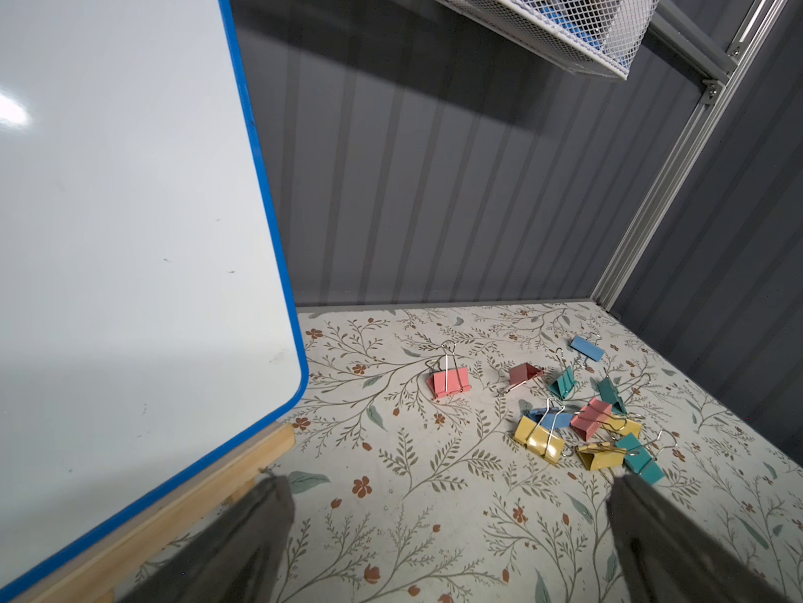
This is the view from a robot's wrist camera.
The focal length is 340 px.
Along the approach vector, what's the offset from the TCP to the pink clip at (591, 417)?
24.0 centimetres along the approach axis.
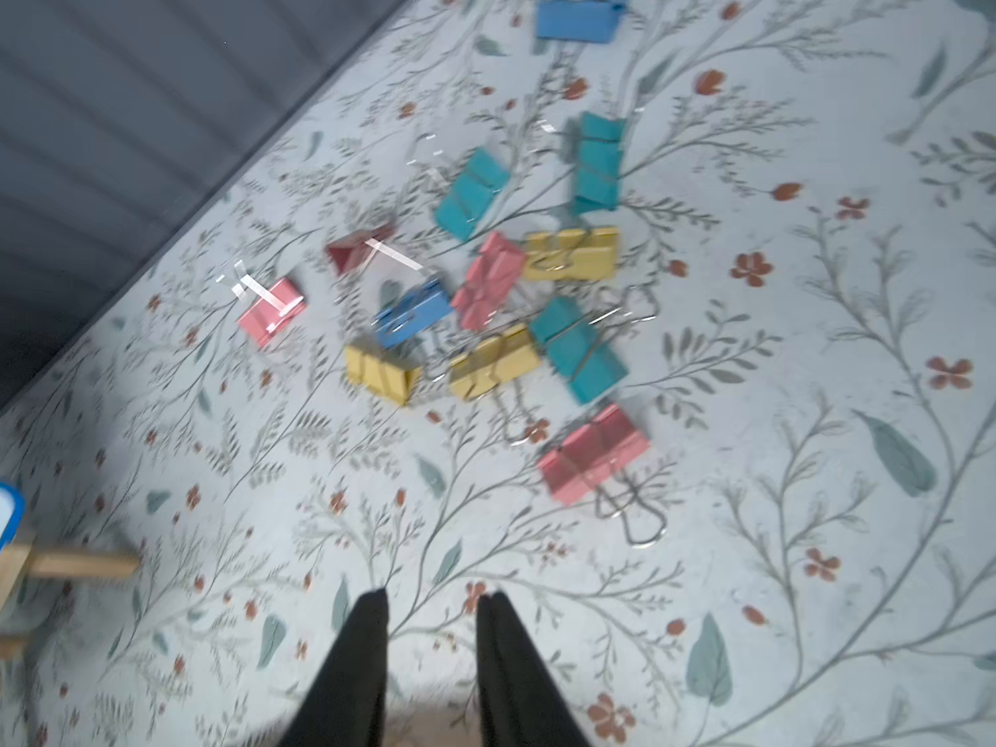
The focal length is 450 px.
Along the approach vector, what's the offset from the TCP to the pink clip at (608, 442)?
11.6 centimetres along the approach axis.
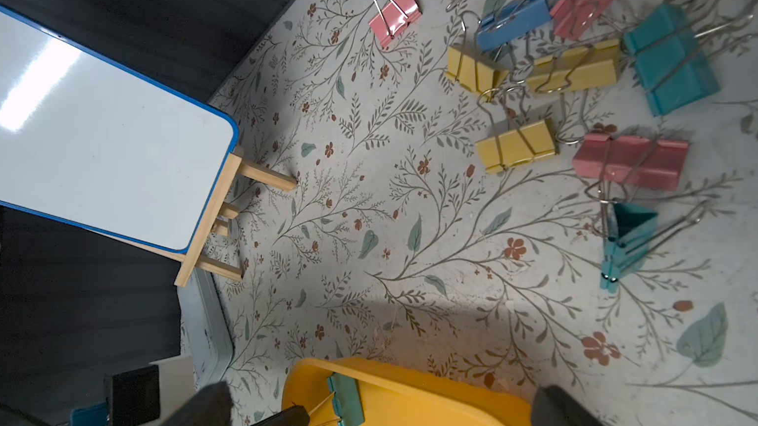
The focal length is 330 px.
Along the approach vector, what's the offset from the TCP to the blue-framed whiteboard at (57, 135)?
27.4 centimetres along the approach axis.
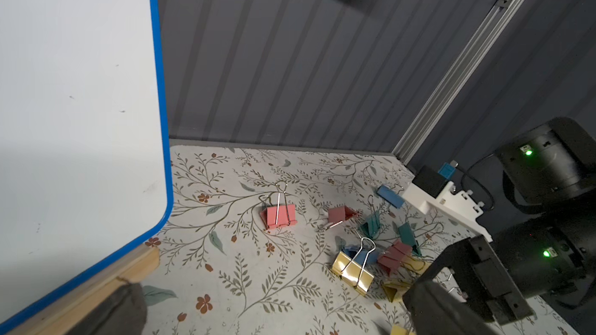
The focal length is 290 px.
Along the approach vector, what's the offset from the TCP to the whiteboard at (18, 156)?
5.6 centimetres along the approach axis.
